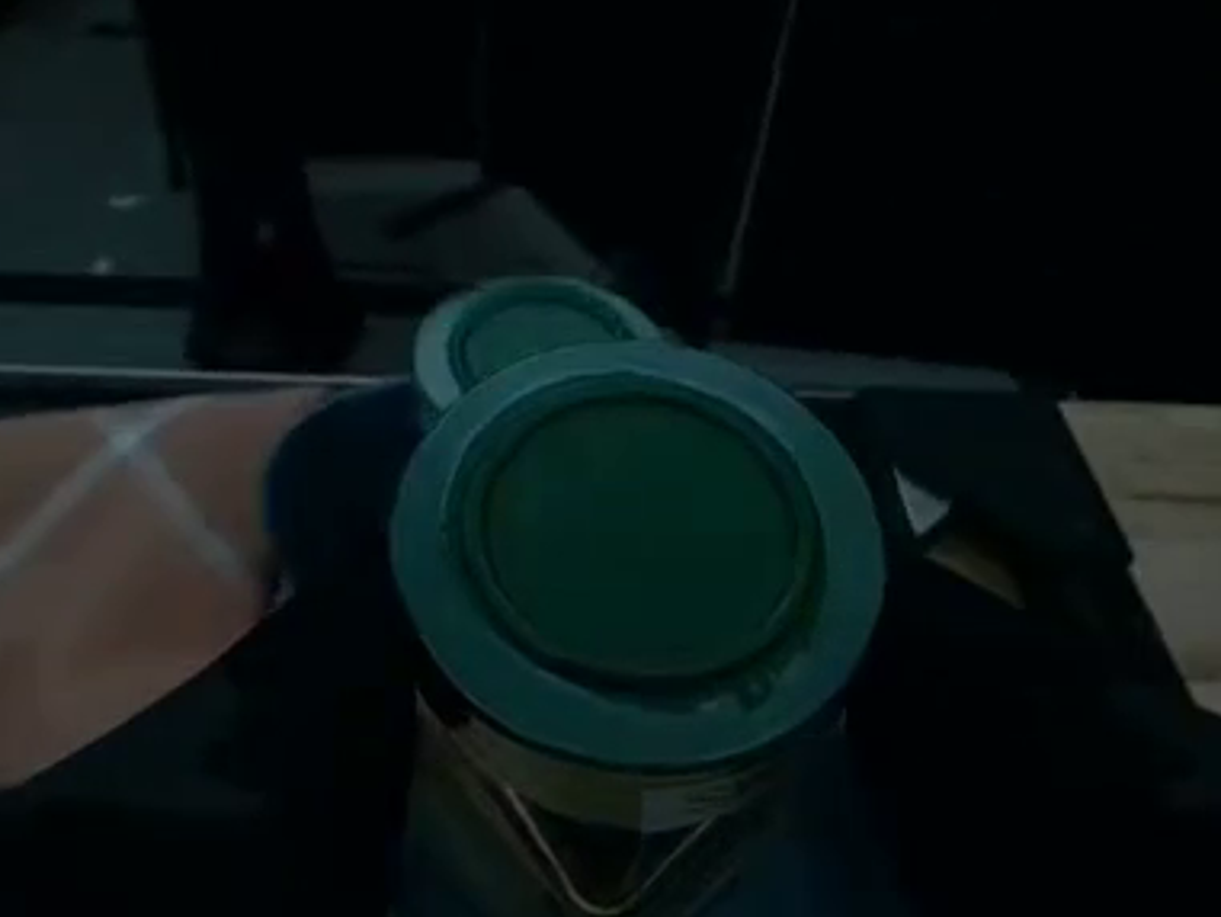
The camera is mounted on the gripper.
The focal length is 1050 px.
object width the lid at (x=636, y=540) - 4.3 cm
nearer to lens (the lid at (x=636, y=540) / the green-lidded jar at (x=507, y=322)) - the lid
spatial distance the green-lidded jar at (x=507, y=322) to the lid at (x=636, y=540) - 10.6 cm
